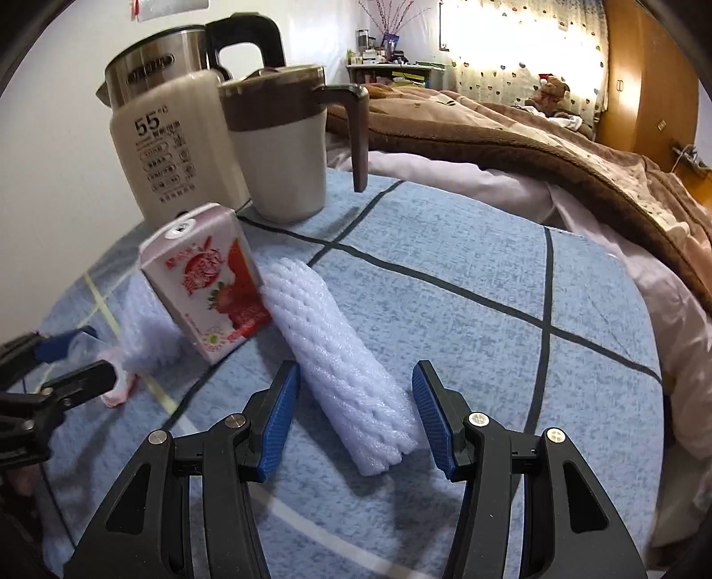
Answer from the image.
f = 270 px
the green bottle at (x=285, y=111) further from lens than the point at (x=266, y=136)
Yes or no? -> green bottle not found
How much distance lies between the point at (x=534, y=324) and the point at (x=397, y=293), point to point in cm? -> around 9.1 cm
